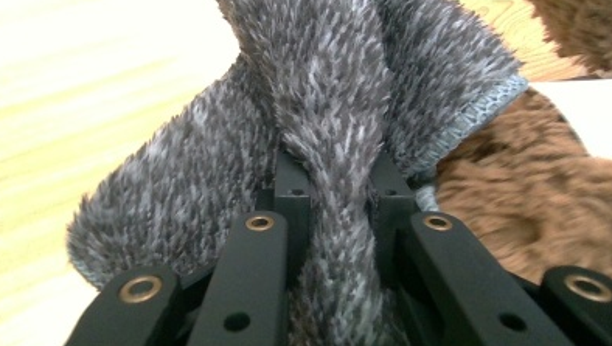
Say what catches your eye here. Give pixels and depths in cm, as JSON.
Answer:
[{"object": "grey cloth", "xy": [336, 171], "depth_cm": 8.7}]

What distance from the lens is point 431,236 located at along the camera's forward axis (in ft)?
0.23

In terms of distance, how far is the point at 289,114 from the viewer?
0.306ft

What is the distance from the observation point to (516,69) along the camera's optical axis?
4.12 inches

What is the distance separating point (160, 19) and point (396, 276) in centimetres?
23.9

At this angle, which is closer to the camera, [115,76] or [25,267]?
[25,267]

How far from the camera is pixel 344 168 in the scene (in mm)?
87

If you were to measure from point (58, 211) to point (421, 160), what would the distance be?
180 millimetres

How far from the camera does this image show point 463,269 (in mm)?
61

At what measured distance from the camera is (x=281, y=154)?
0.10m

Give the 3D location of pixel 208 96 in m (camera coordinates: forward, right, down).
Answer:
(0.112, -0.032, -0.025)

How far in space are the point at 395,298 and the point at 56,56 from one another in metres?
0.25

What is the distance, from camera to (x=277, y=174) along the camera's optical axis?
9.0 centimetres

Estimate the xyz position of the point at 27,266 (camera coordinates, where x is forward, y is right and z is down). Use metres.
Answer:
(0.162, -0.135, 0.045)

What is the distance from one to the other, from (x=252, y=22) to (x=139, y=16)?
0.19m

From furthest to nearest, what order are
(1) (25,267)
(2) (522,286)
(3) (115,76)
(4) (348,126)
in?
(3) (115,76), (1) (25,267), (4) (348,126), (2) (522,286)

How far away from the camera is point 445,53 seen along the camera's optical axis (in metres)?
0.11
